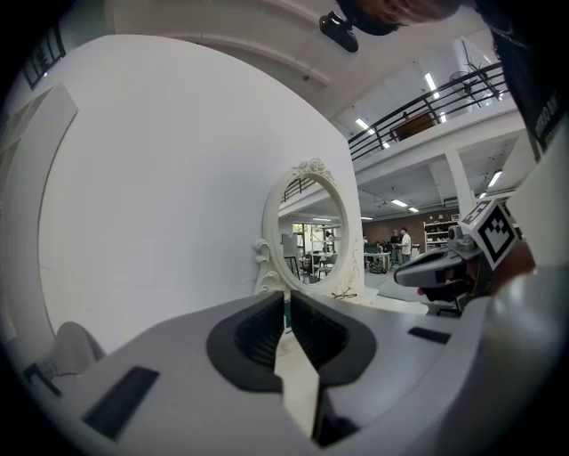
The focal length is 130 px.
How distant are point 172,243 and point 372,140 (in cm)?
429.8

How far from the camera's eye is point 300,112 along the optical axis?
0.75 meters

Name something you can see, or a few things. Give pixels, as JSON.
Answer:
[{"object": "mirror", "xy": [311, 236]}]

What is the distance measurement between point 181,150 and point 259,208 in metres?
0.41

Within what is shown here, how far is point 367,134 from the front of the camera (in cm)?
299.4

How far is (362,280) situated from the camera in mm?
814

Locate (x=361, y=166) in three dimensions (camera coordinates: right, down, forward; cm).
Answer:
(185.7, -151.6, 287.2)

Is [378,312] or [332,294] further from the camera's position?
[332,294]

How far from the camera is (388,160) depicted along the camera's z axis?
7.443ft

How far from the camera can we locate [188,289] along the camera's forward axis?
1.309 feet

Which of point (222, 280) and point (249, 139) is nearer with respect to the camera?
point (222, 280)

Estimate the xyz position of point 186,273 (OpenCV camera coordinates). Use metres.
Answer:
(-0.356, 0.165, 0.403)

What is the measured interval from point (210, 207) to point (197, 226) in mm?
83

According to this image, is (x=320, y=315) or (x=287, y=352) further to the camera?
(x=287, y=352)

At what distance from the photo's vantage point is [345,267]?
0.73 meters

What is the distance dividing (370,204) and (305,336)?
5.67 meters

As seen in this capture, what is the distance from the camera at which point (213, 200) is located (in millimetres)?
471

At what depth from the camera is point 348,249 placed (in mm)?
745
